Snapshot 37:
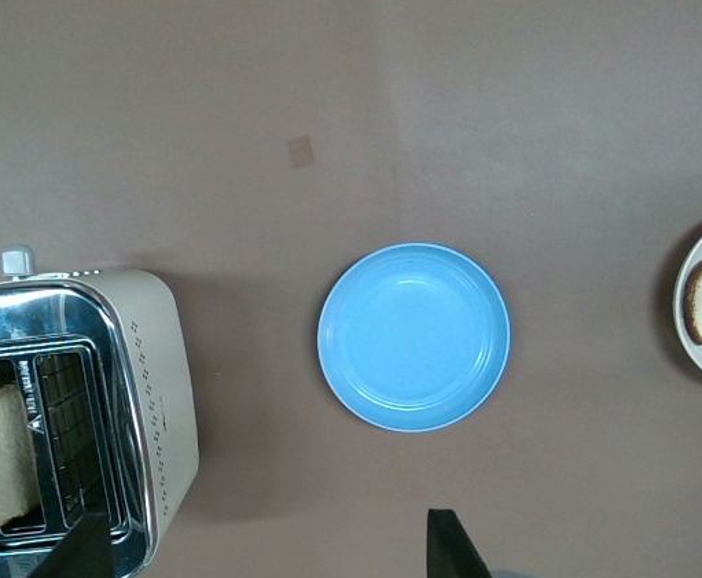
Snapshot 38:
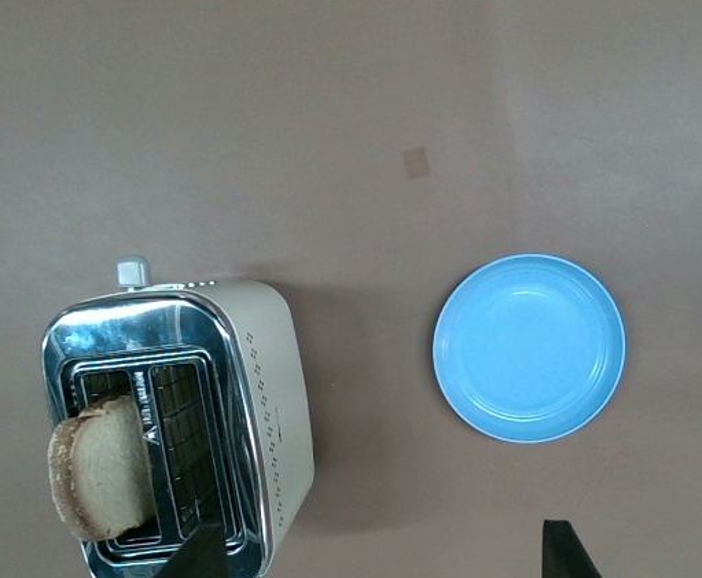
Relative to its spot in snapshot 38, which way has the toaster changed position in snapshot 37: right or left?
left
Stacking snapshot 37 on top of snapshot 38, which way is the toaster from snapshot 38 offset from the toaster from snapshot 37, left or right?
right
